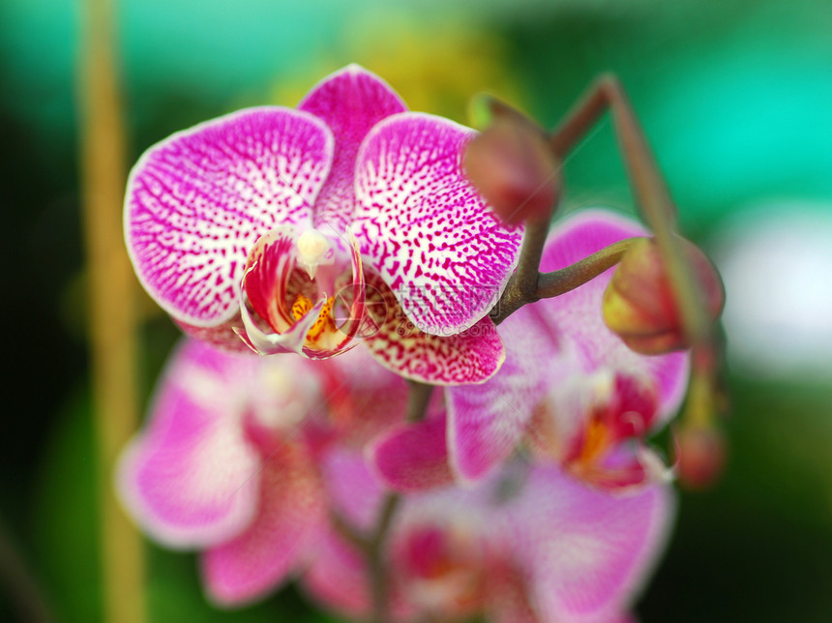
the orchid petal at pixel 430,224 length estimate	44 millimeters
the green stem at pixel 581,270 breadth	4 millimeters
dist the brown stem at pixel 660,226 to the orchid petal at pixel 430,224	59 millimeters
far object the green stem at pixel 581,270 vs the brown stem at pixel 660,226	the green stem
width of the brown stem at pixel 660,226	4 millimeters
